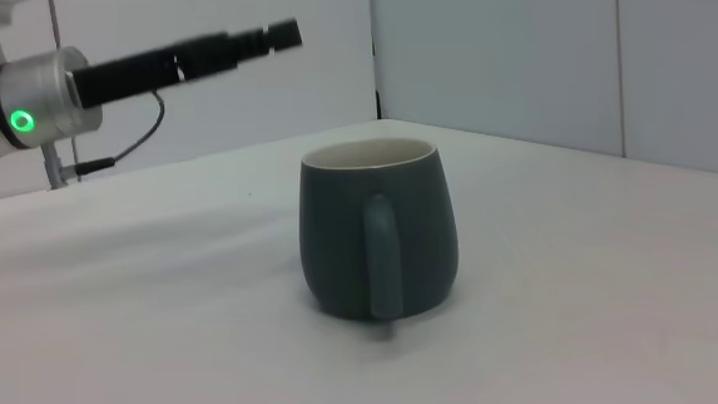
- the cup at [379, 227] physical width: 9 cm
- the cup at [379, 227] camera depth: 42 cm
